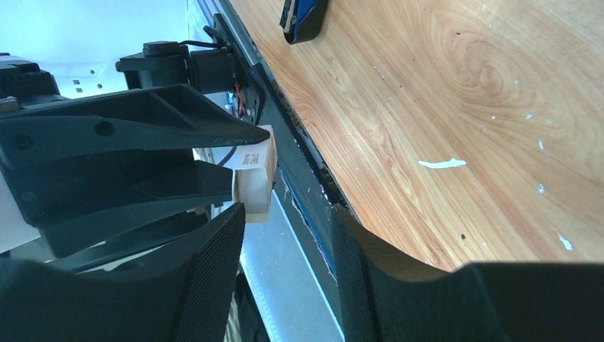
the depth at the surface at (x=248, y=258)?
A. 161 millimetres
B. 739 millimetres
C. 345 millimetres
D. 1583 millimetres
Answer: B. 739 millimetres
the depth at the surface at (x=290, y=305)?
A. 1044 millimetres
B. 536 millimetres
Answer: B. 536 millimetres
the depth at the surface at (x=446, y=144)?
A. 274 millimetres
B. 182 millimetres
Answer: B. 182 millimetres
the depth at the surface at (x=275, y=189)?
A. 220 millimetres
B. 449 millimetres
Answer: B. 449 millimetres
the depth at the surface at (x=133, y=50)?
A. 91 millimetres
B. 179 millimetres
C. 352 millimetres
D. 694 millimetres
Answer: D. 694 millimetres
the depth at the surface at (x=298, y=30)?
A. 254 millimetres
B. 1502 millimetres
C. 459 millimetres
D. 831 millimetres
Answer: A. 254 millimetres
